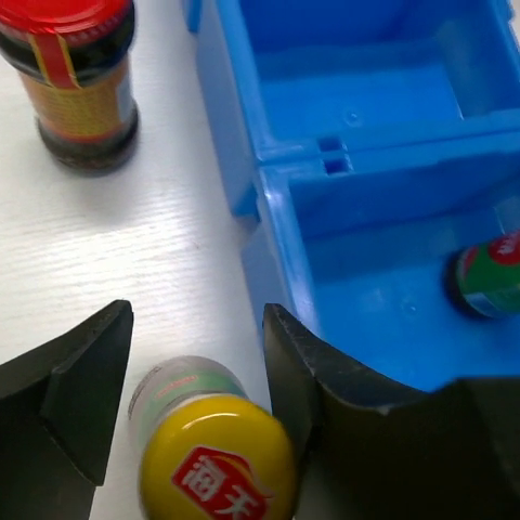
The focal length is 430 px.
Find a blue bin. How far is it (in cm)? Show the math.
Position in the image: (307, 78)
Opposite edges: (208, 112), (510, 22)
Size in pixels = √((510 − 208)² + (112 − 22)²) = 315 px
Physical size ≈ 22.7 cm
Depth = focal length × physical size ÷ size in pixels = 430 × 22.7 ÷ 315 = 31.0 cm
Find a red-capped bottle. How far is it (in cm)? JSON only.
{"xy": [68, 46], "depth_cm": 17.0}
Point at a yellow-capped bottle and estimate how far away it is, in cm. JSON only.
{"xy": [217, 455], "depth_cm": 8.2}
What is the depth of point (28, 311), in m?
0.266
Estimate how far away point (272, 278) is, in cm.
22.8
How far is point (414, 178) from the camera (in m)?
0.214
